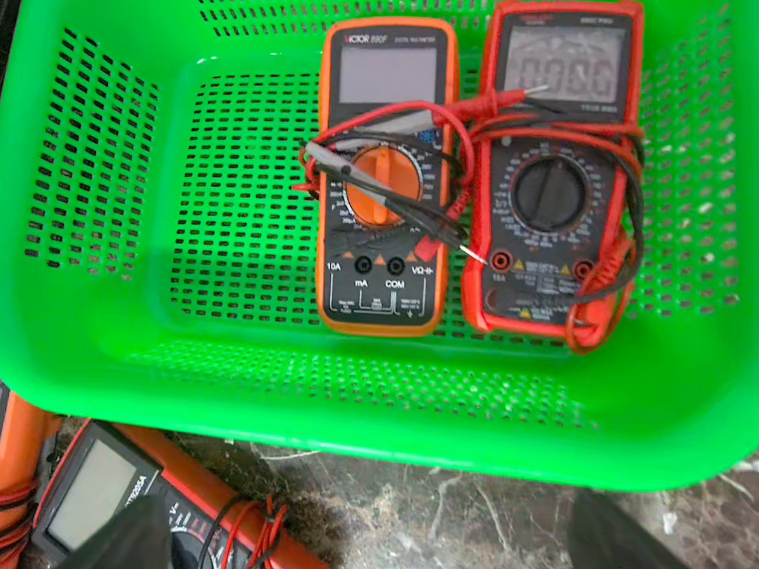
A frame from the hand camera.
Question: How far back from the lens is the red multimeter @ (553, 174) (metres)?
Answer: Approx. 0.214 m.

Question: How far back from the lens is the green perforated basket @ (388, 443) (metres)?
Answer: Approx. 0.175 m.

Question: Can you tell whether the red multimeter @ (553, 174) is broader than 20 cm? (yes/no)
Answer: No.

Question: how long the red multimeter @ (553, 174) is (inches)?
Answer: Approx. 6.5 in.

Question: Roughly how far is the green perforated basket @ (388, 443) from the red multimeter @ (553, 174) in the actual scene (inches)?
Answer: Approx. 5.8 in.

